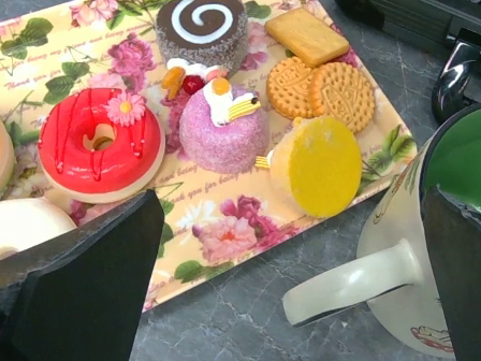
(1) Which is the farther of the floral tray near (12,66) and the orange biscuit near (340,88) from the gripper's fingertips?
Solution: floral tray
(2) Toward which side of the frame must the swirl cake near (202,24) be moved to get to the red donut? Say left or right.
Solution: left
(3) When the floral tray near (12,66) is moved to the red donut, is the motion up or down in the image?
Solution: down
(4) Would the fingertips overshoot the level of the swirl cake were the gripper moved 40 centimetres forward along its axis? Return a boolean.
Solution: true
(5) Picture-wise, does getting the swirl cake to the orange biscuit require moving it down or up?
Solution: down
